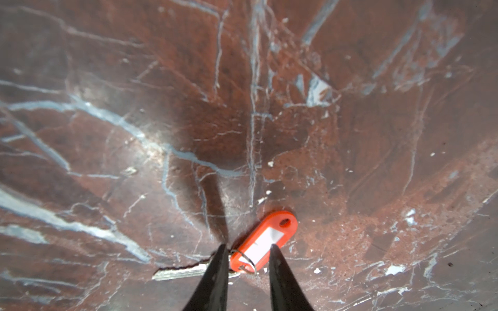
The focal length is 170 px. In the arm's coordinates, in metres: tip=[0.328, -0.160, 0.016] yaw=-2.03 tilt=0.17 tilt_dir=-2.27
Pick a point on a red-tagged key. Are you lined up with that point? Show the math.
Red-tagged key: pixel (275, 230)
Spot straight below the gripper: (244, 244)
Offset right in the picture: about 0.017 m
Offset up in the picture: about 0.008 m
Picture right, in the arm's axes = (cos(yaw), sin(yaw)) = (cos(-2.03), sin(-2.03)) = (-0.443, -0.896)
Picture up, in the arm's axes = (-sin(yaw), cos(yaw)) = (0.896, -0.443)
Move = offset right * picture right + offset up * picture up = 0.017 * (-0.443, -0.896) + 0.008 * (0.896, -0.443) = (0.000, -0.019) m
Goal = tip + move = (0.328, -0.160) + (0.000, -0.019) = (0.328, -0.179) m
Distance to move = sqrt(0.000^2 + (-0.019)^2) = 0.019 m
Lined up (within 0.02 m)? 0.019 < 0.02, so yes
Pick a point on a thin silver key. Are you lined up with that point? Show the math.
Thin silver key: pixel (170, 273)
Spot straight below the gripper: (244, 244)
Offset right in the picture: about -0.045 m
Offset up in the picture: about -0.020 m
Picture right, in the arm's axes = (cos(yaw), sin(yaw)) = (cos(-2.03), sin(-2.03)) = (-0.443, -0.896)
Picture up, in the arm's axes = (-sin(yaw), cos(yaw)) = (0.896, -0.443)
Move = offset right * picture right + offset up * picture up = -0.045 * (-0.443, -0.896) + (-0.020) * (0.896, -0.443) = (0.002, 0.049) m
Goal = tip + move = (0.328, -0.160) + (0.002, 0.049) = (0.330, -0.111) m
Distance to move = sqrt(0.002^2 + 0.049^2) = 0.049 m
Lined up (within 0.02 m)? 0.049 >= 0.02, so no
